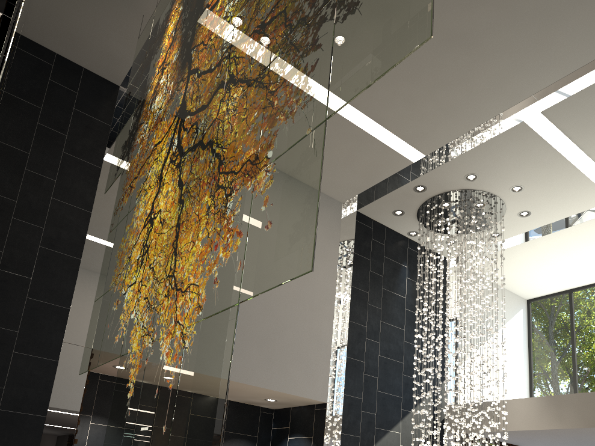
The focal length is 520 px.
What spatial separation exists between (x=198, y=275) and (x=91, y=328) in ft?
5.76

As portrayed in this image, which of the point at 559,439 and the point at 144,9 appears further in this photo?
the point at 559,439

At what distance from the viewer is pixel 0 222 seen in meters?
5.20

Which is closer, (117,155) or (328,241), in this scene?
(117,155)

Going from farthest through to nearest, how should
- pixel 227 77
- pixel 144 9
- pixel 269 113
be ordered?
pixel 144 9 > pixel 227 77 > pixel 269 113

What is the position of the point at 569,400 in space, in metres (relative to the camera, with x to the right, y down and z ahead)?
(3.91, 2.49, 7.10)

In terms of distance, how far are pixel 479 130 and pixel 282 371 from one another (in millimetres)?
3807

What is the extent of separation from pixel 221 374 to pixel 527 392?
9806mm

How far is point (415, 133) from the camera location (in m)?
6.83

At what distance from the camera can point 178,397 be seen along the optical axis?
2.12 m

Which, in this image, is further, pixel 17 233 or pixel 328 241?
pixel 328 241

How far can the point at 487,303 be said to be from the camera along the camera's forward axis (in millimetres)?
9958

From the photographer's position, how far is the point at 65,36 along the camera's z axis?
608 cm

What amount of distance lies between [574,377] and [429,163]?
17.8 ft

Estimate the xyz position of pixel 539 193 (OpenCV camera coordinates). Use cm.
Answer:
(341, -39, 765)

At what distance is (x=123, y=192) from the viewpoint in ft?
13.6

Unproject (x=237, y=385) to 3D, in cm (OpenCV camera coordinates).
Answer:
(-76, 202, 630)

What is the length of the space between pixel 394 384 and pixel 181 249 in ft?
19.5

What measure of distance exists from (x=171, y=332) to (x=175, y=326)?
45mm

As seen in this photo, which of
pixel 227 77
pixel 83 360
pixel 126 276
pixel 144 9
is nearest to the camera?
pixel 227 77

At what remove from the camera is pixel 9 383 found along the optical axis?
15.3 ft

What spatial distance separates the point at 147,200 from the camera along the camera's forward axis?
3.51m

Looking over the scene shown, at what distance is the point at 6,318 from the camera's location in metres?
4.88
